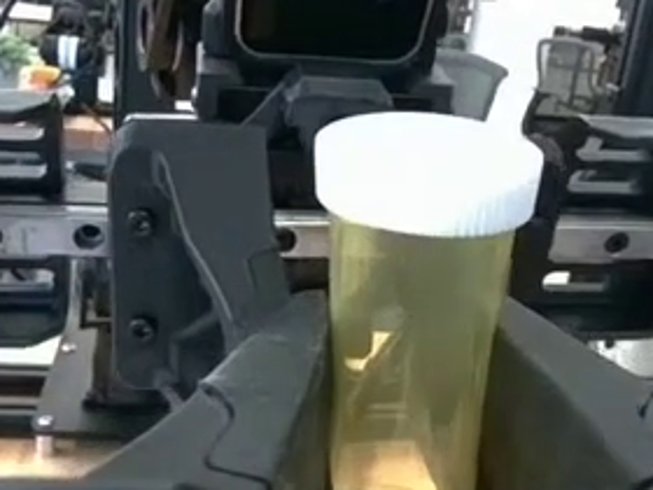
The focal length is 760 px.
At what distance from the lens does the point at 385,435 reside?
0.094 metres

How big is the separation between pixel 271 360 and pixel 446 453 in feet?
0.094

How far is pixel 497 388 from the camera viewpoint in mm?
91

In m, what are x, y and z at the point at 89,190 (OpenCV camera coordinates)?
(-0.052, -0.012, 0.166)

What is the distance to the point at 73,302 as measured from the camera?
0.573 ft

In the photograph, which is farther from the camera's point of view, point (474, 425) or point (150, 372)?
point (150, 372)

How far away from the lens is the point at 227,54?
0.168 m

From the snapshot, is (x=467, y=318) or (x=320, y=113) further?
(x=320, y=113)

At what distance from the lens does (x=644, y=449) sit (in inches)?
2.53

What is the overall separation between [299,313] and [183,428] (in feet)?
0.106

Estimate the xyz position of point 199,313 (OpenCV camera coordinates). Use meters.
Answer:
(-0.024, 0.013, 0.147)

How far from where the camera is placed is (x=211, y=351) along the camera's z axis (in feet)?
0.467

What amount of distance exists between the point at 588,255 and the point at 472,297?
97 millimetres

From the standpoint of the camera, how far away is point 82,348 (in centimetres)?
62.9

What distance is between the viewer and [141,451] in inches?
2.53

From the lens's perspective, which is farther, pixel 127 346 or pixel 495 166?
pixel 127 346

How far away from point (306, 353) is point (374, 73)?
0.105 metres

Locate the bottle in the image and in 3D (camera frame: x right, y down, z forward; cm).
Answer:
[411,369], at (1.0, 1.5, 9.0)
